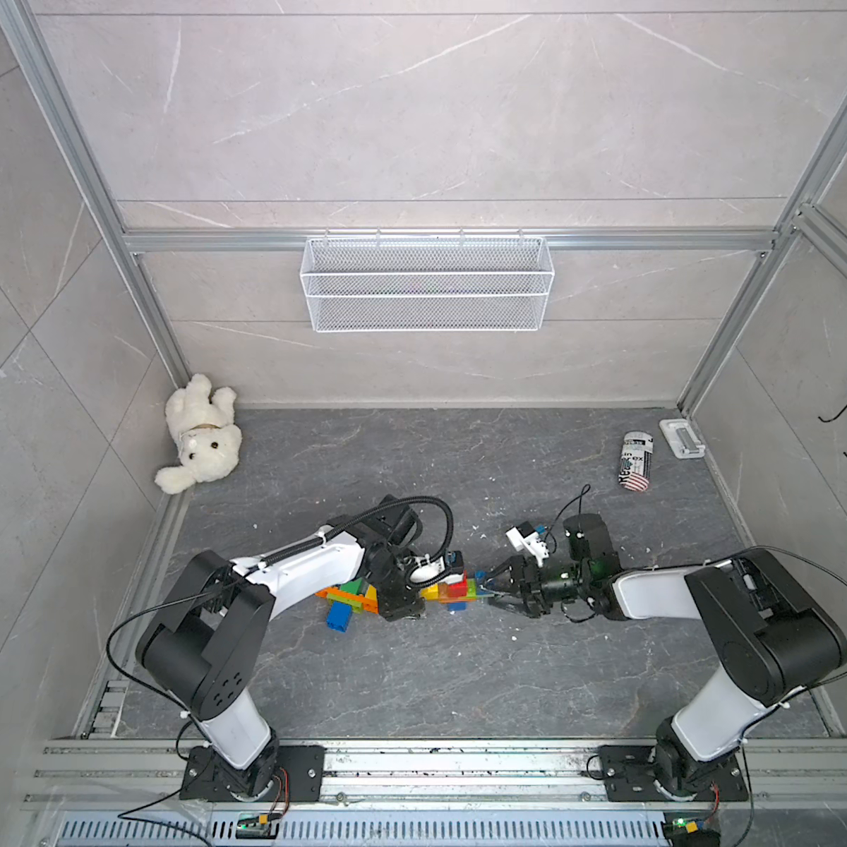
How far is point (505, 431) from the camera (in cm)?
118.9
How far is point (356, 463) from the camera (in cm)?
112.9
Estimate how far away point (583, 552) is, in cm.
78.5
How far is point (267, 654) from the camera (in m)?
0.869
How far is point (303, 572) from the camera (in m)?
0.556
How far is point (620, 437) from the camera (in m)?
1.161
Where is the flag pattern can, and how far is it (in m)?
(637, 445), 1.112 m
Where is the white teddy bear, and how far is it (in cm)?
(201, 422), 109.3 cm
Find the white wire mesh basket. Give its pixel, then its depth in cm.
(503, 291), 95.5 cm
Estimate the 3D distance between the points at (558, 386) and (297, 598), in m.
0.879
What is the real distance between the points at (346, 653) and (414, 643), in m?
0.117
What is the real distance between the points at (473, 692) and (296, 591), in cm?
43.1
